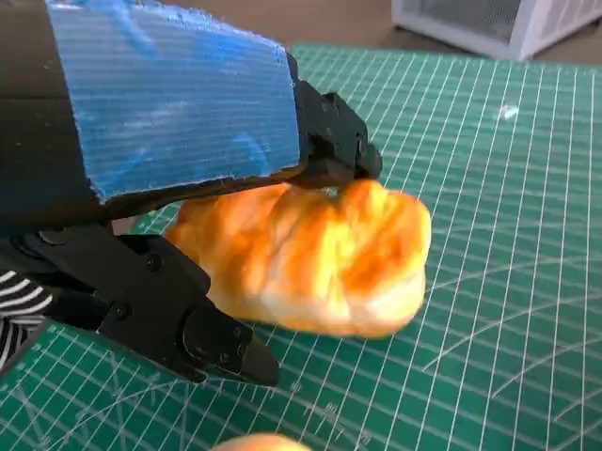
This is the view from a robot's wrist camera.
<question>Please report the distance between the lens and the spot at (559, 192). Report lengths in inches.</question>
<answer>approx. 6.9 in</answer>
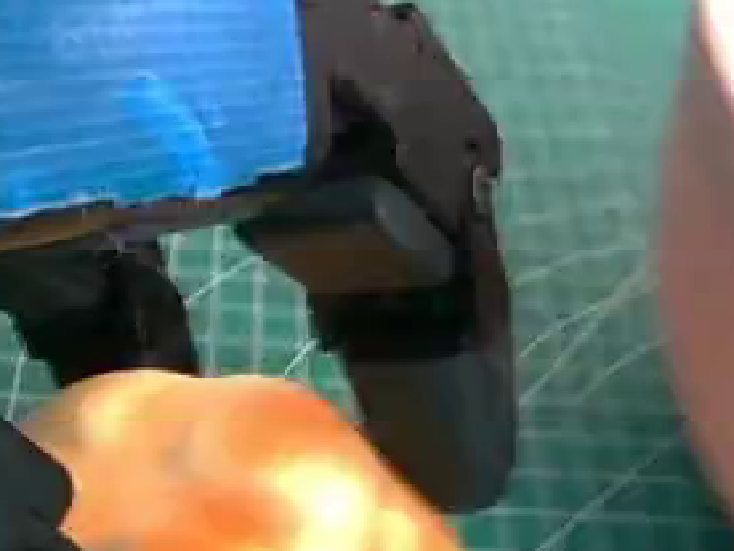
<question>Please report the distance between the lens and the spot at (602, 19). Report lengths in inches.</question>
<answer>approx. 14.0 in</answer>
